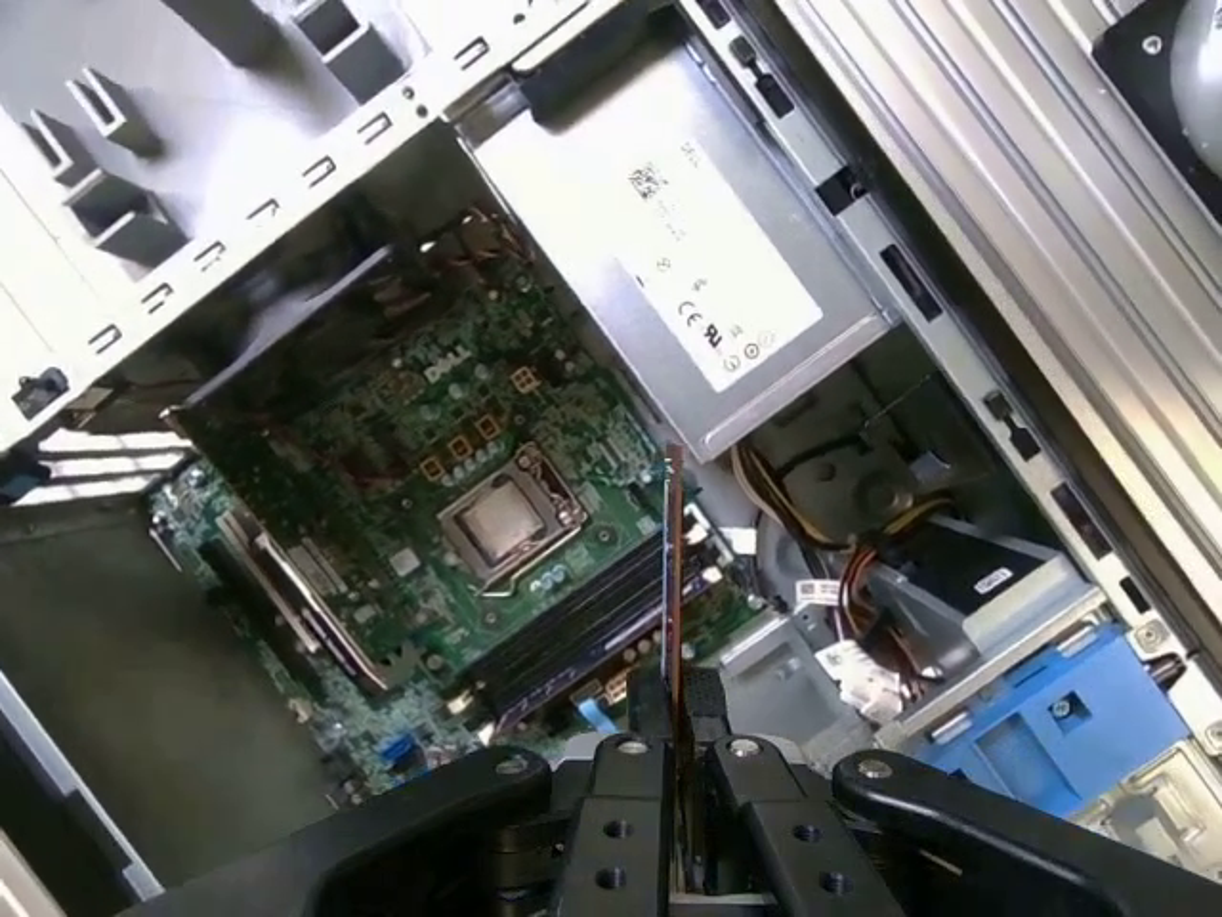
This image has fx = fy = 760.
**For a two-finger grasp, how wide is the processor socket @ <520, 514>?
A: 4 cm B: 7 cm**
B: 7 cm

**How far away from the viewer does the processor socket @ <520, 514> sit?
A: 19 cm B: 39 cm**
B: 39 cm

